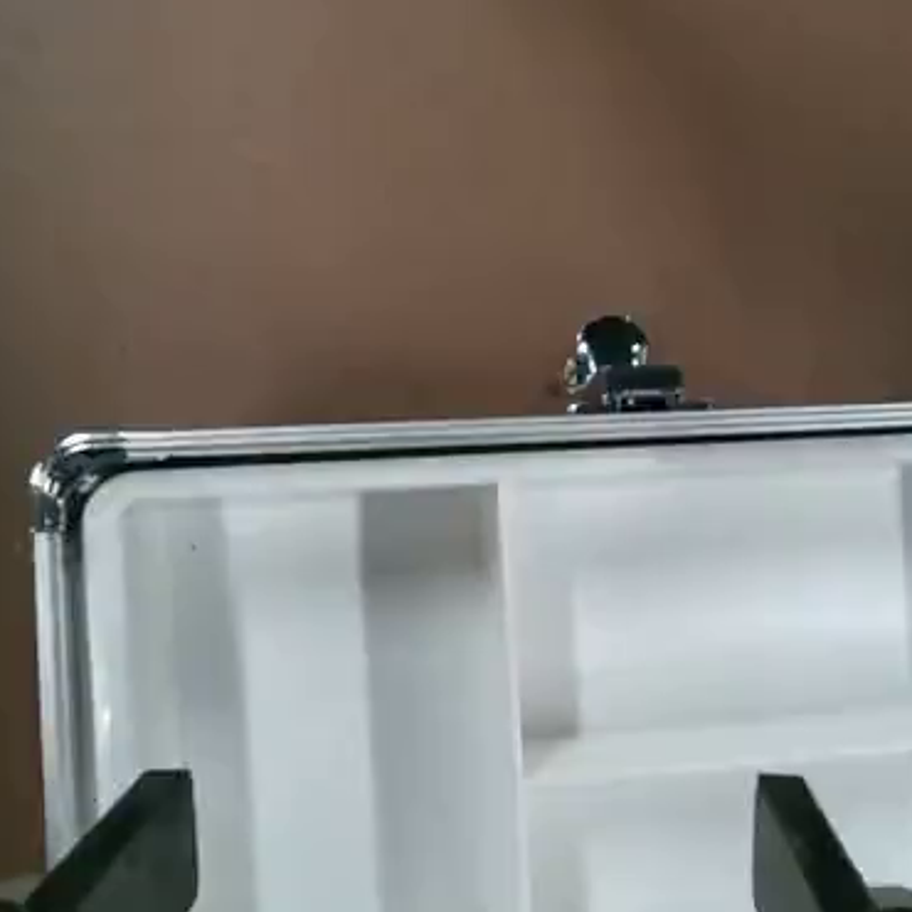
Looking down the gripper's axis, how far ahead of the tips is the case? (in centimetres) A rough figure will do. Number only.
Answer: 8
